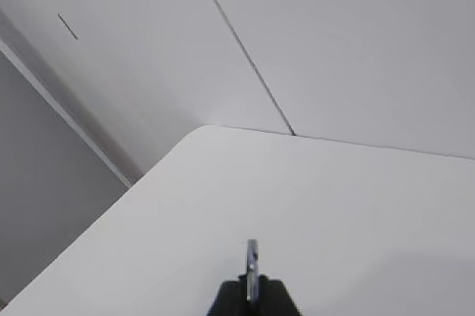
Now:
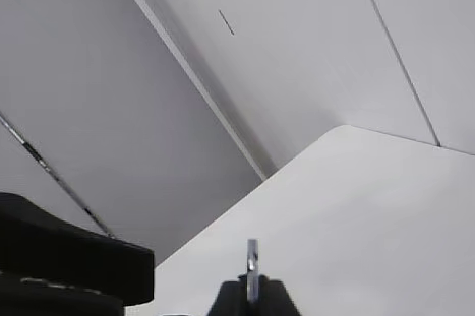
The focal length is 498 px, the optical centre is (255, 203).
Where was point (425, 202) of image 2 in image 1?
[288, 191]
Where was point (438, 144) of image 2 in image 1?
[293, 134]
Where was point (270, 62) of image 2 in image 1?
[118, 62]
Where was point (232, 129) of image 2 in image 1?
[88, 137]
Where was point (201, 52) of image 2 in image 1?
[42, 55]
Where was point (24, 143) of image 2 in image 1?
out of view
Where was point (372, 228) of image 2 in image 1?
[240, 222]
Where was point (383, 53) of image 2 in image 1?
[232, 46]
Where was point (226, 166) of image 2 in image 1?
[85, 176]
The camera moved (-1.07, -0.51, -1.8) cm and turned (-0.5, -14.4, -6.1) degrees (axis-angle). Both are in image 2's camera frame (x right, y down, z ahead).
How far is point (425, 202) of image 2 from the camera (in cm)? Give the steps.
In image 1: (288, 191)
Lens distortion: small
Corrected for the turn = (288, 191) rotated by (0.5, 14.4, 6.1) degrees = (420, 197)
Parallax in x = 420 - 425 = -5 px, too small to triangulate
Depth by eye: about 49.0 cm
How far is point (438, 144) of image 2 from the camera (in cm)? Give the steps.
In image 1: (293, 134)
Lens distortion: small
Corrected for the turn = (293, 134) rotated by (0.5, 14.4, 6.1) degrees = (432, 137)
Parallax in y = 137 - 144 = -7 px, too small to triangulate
Depth by eye: about 54.2 cm
